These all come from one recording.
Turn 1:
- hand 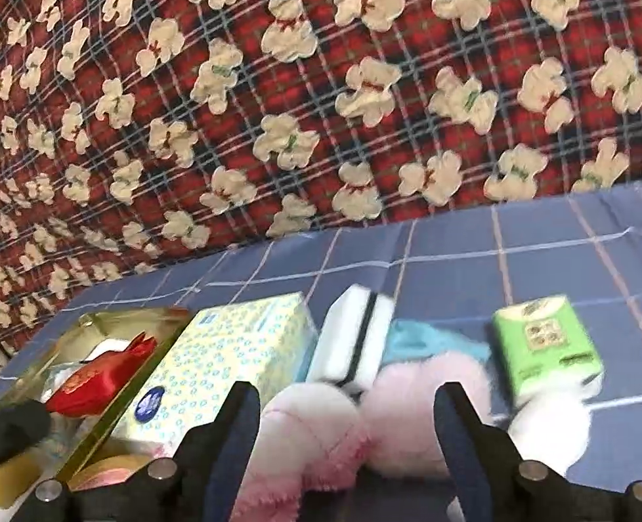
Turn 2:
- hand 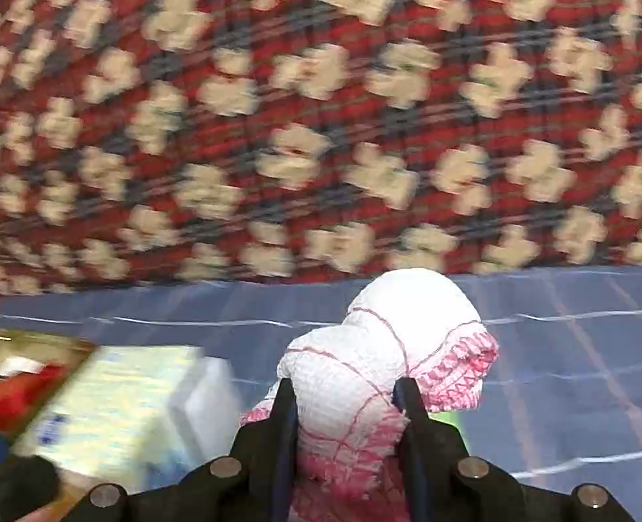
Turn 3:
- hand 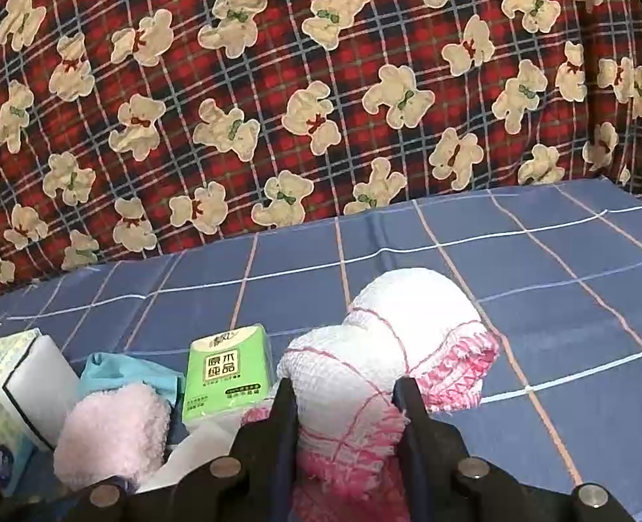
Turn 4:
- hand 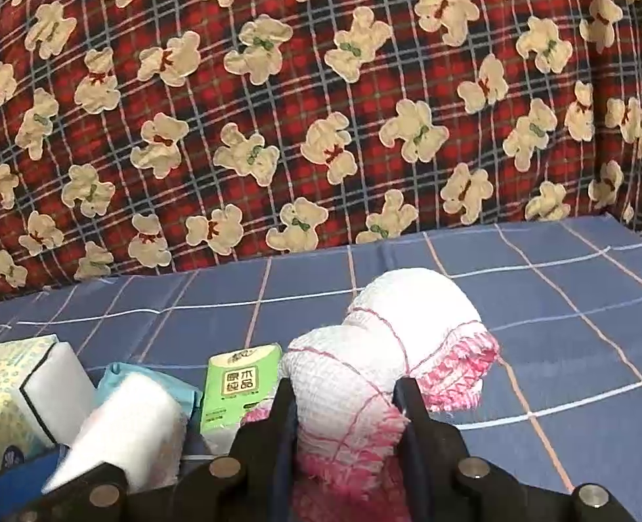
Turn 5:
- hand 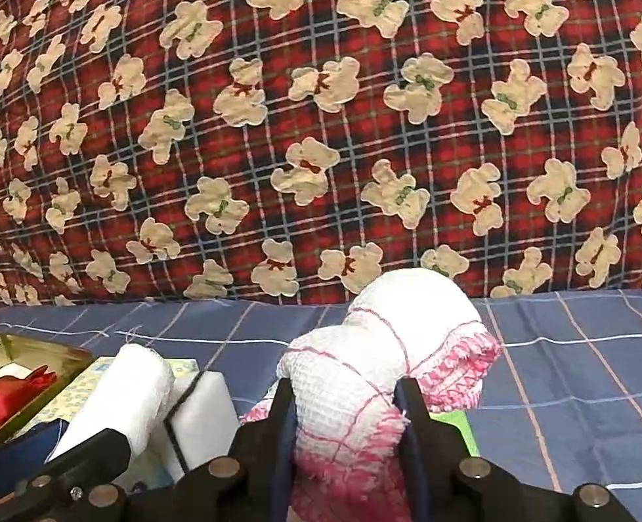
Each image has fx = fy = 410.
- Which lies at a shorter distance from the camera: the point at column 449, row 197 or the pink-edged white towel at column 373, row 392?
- The pink-edged white towel at column 373, row 392.
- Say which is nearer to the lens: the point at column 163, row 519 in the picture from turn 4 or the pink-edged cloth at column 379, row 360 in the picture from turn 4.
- The point at column 163, row 519 in the picture from turn 4.
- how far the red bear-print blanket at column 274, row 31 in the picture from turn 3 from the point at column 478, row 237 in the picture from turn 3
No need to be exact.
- ~0.29m.
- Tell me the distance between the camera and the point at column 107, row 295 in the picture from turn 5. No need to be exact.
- ~0.52m.
